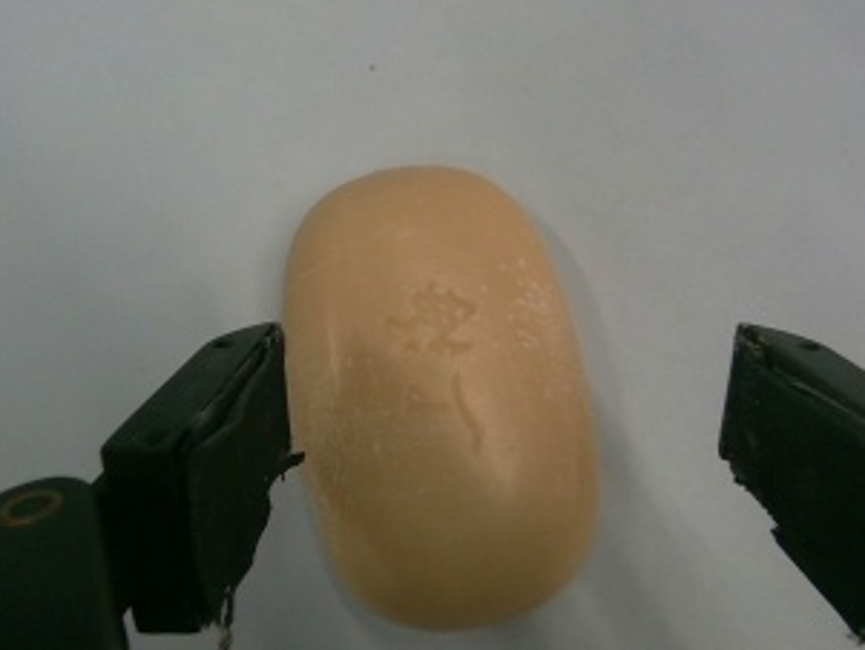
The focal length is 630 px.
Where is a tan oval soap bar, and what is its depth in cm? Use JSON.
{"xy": [443, 421], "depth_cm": 11.3}
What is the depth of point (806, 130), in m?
0.160
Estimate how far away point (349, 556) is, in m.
0.115
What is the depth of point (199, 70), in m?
0.156
